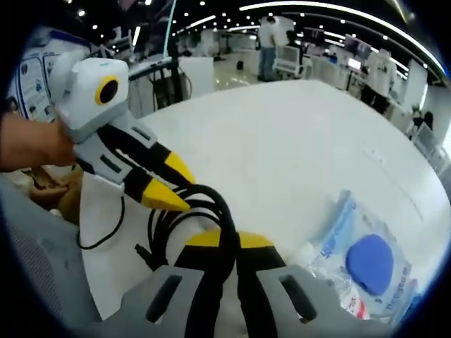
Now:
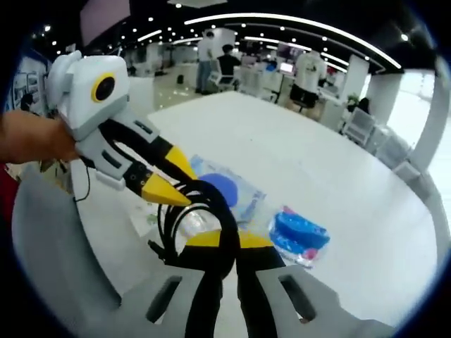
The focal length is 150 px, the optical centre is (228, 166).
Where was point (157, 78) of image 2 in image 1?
[215, 63]
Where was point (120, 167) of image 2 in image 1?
moved
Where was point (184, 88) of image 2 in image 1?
[243, 75]
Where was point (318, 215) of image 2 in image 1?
out of view
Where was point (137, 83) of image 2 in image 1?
[195, 62]
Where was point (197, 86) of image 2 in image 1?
[259, 74]
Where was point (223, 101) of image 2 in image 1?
[317, 91]
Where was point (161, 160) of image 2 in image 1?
moved
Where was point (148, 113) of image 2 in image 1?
[207, 96]
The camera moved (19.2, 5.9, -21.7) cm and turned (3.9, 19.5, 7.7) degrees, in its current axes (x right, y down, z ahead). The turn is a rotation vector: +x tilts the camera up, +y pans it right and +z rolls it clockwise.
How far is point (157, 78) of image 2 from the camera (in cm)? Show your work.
Match in image 1: (215, 63)
Lens distortion: too large to triangulate
Estimated depth: about 430.1 cm
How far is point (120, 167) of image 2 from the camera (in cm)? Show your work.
Match in image 1: it moved, so can't triangulate
Estimated depth: about 11.0 cm
